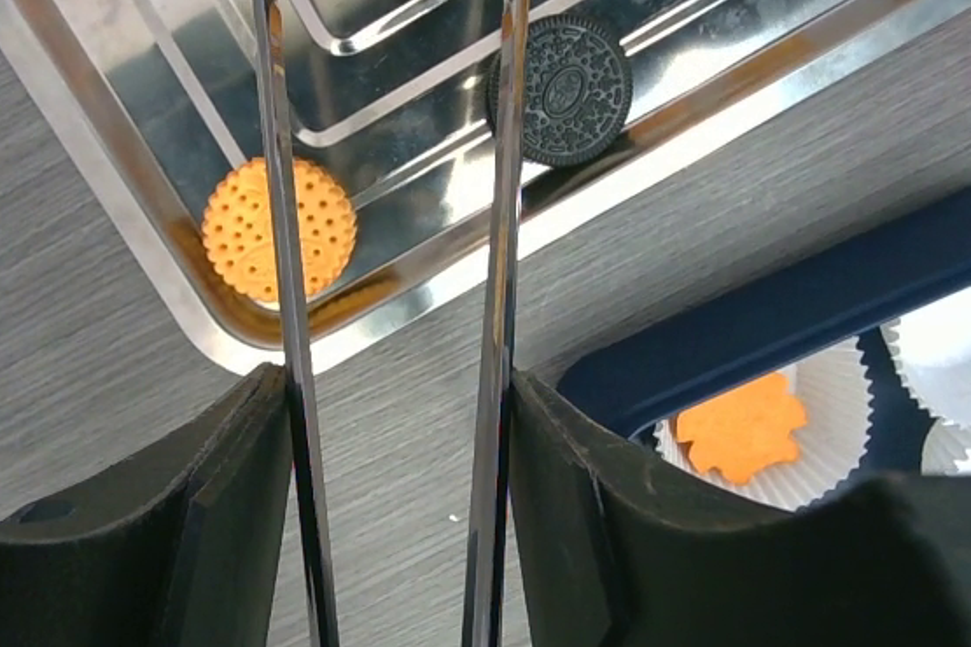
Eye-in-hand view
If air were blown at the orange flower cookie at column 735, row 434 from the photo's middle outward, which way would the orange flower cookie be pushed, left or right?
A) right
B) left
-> A
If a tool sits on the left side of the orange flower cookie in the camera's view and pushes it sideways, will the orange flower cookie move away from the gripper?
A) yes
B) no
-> A
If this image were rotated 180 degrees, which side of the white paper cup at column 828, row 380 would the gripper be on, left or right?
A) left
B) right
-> B
